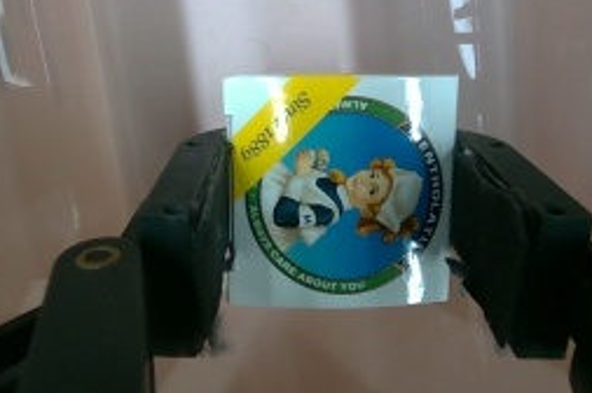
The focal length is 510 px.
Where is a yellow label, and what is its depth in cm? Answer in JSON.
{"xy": [307, 97], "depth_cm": 10.1}
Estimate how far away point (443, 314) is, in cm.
19.6
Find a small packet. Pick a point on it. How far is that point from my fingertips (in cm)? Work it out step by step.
Where the fingertips would meet: at (334, 167), depth ≈ 11.2 cm
Small packet: at (340, 139), depth ≈ 10.1 cm
Ahead = object depth - fingertip depth = 10.1 - 11.2 = -1.1 cm
Right of the fingertips ≈ 0.0 cm
Down from the fingertips ≈ -0.6 cm
Distance = sqrt(ahead^2 + right^2 + down^2) = sqrt((-1.1)^2 + 0.0^2 + (-0.6)^2) = 1.3 cm
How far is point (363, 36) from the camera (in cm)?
17.7
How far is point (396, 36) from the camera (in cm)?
17.7
